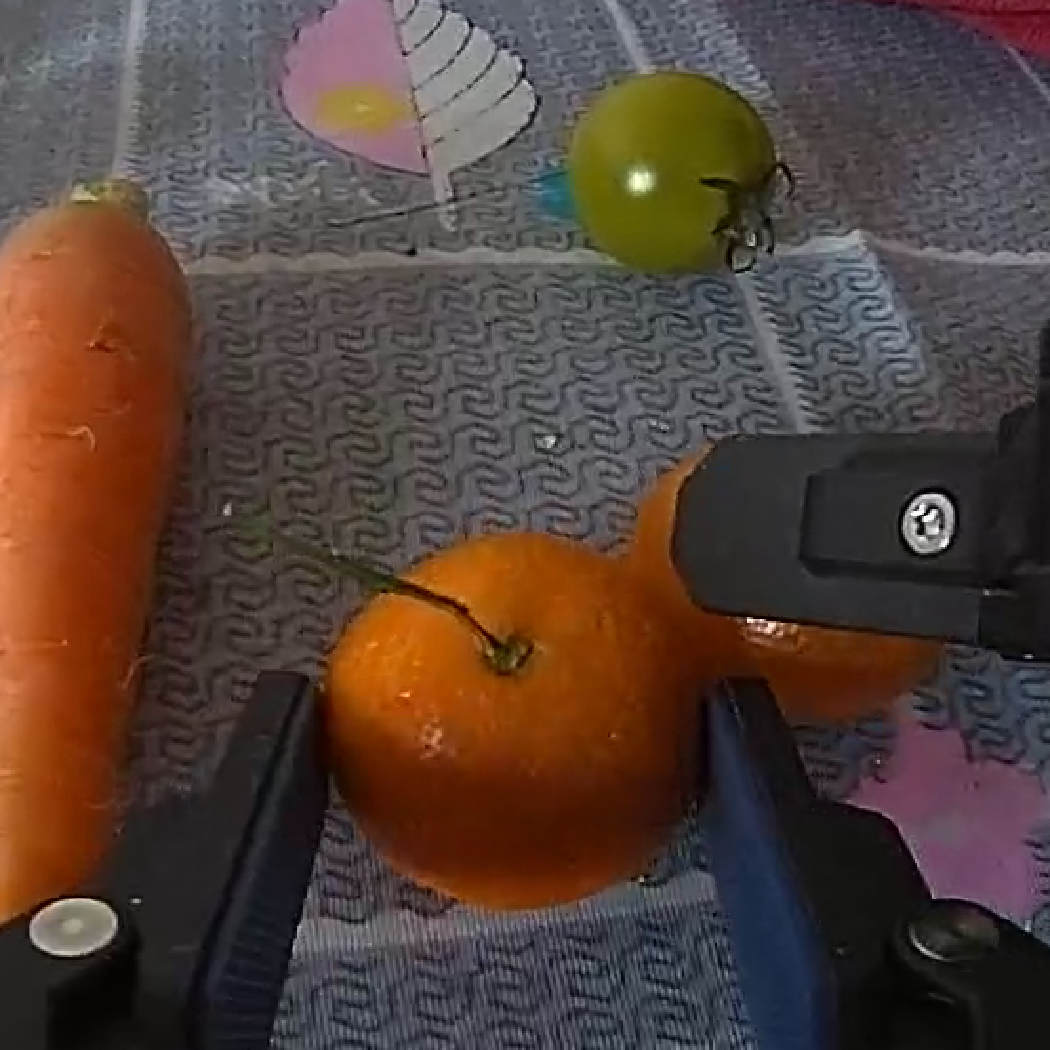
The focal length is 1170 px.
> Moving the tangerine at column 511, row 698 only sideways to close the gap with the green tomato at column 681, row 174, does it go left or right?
right
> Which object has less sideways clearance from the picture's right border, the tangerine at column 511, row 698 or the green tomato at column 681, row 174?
the green tomato
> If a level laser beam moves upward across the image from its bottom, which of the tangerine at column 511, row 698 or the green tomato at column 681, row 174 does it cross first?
the tangerine
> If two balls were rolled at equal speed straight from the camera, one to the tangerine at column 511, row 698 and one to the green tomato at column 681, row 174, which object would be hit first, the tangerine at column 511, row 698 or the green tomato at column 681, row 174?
the tangerine
